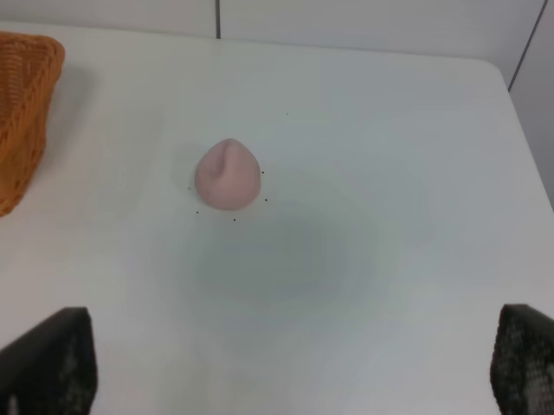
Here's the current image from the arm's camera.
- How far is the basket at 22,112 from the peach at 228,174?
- 18.0 centimetres
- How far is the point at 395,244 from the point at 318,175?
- 10.7 centimetres
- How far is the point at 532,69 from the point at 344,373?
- 51.0 centimetres
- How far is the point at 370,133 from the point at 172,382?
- 33.5 centimetres
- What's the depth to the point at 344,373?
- 39.6 centimetres
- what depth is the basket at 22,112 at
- 45.0 centimetres
